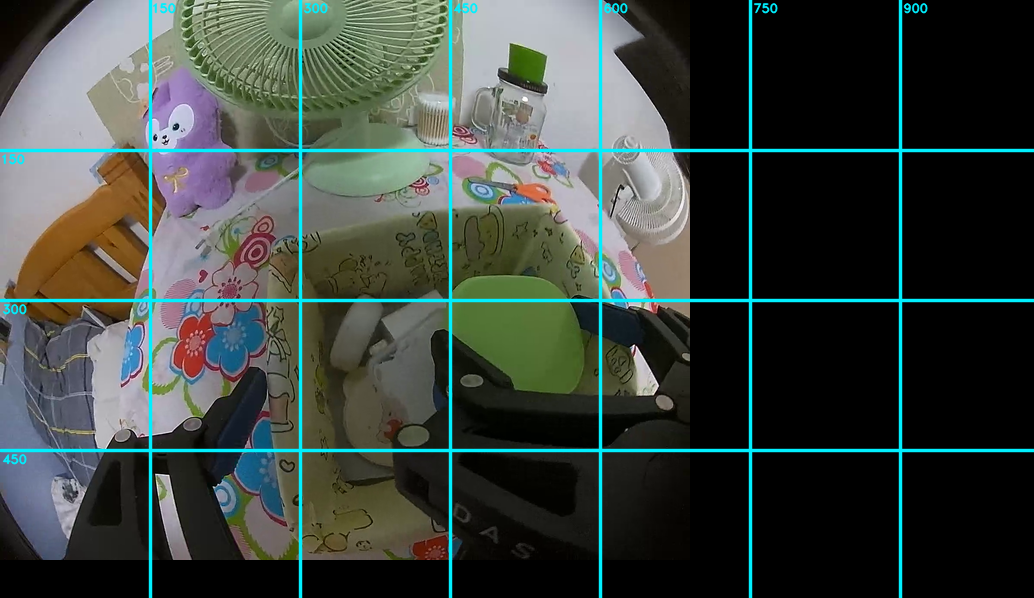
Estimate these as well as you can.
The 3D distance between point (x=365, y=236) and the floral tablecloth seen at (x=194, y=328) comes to 21.1cm.
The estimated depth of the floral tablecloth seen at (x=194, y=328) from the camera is 24.7cm.
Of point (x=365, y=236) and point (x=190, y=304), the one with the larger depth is point (x=190, y=304).
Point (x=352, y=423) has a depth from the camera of 17.6cm.
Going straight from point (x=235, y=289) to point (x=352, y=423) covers 17.8cm.
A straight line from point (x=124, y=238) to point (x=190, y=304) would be 37.0cm long.
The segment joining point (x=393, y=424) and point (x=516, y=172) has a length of 36.6cm.
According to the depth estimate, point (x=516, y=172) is 29.3cm from the camera.
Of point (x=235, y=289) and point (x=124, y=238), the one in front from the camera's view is point (x=235, y=289).
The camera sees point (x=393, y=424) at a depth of 16.6cm.
